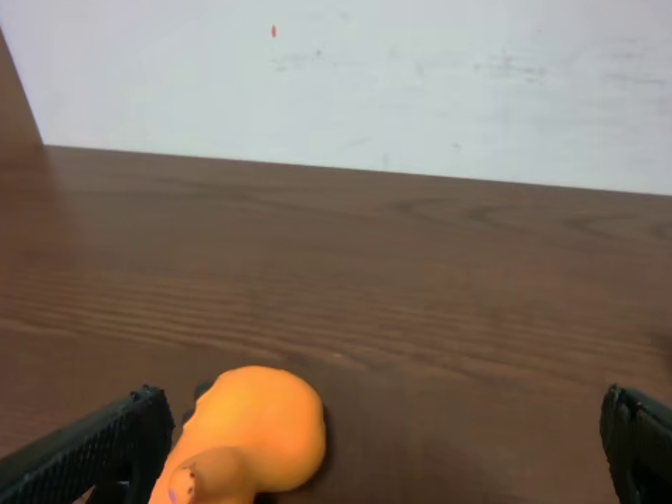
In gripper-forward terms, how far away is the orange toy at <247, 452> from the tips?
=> about 7 centimetres
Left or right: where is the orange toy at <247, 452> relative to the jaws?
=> left
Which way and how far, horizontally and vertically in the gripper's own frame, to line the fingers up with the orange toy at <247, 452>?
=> 6 centimetres left, then 10 centimetres down
